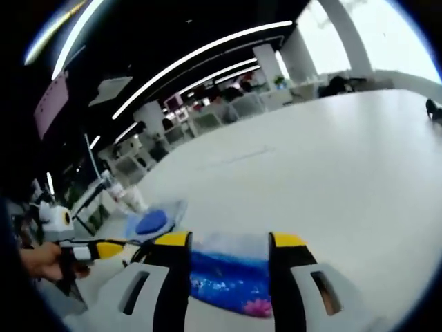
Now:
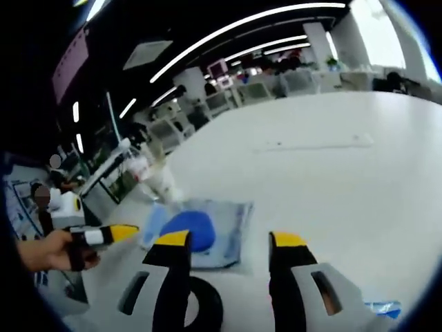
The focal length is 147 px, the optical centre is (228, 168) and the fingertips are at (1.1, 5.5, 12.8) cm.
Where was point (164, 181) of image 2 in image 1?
[134, 197]
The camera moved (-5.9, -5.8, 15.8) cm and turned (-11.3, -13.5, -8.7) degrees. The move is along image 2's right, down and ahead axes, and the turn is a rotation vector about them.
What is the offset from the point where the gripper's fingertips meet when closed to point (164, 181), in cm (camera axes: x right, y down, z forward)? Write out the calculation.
Same point in image 1: (134, 197)
Lens distortion: too large to triangulate
Estimated depth: about 28.9 cm
Right of the camera: about -13.6 cm
Down from the camera: about 2.7 cm
Offset = (right, down, depth) - fingertips = (-13.6, 2.7, 28.9) - (1.1, 5.5, 12.8) = (-14.7, -2.8, 16.1) cm
Between the fingers? no
